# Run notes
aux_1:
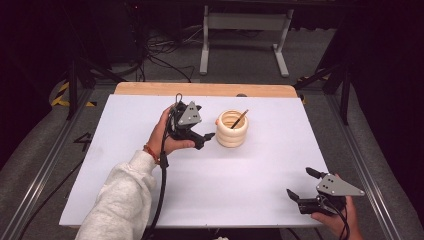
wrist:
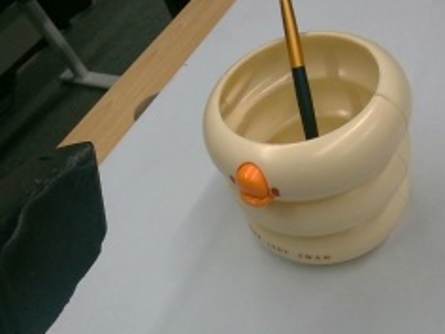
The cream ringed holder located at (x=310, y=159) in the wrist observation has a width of 0.121 m.
